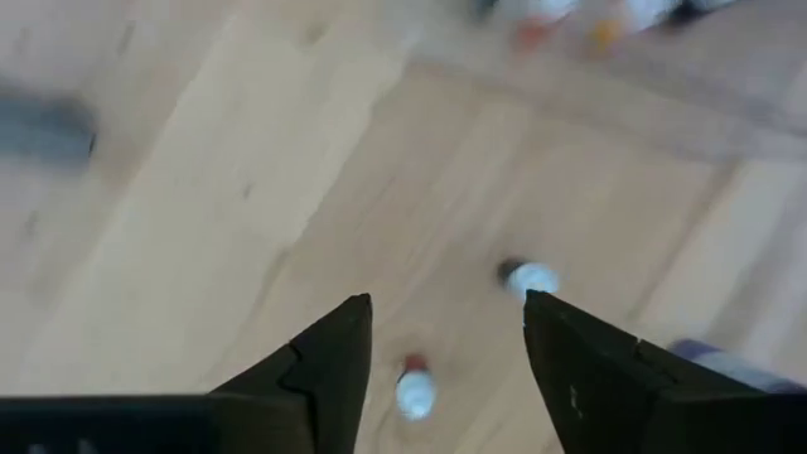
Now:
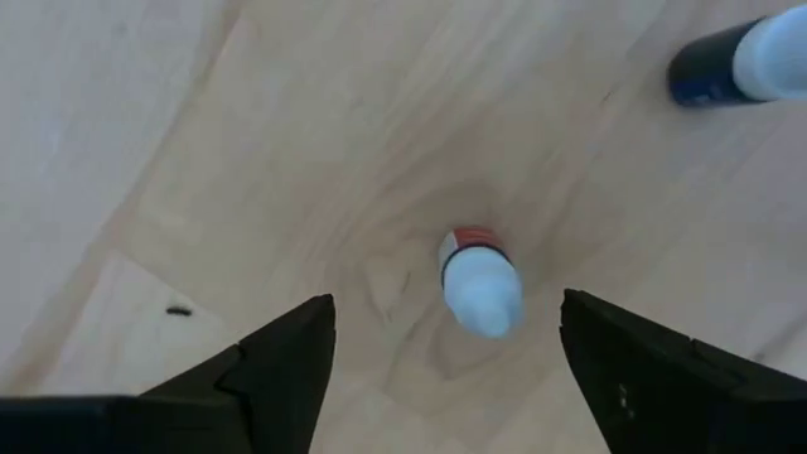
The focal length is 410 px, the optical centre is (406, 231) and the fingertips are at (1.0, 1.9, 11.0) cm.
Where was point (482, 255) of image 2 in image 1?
[416, 375]
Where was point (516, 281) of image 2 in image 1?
[432, 386]
